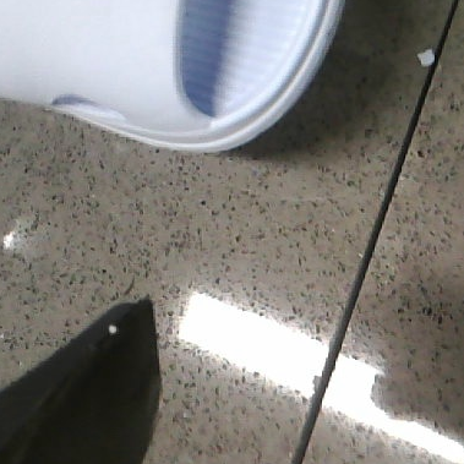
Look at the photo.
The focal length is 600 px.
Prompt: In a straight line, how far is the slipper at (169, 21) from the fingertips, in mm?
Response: 137mm

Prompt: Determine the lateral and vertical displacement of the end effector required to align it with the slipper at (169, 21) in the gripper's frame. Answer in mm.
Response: 56mm left, then 48mm up

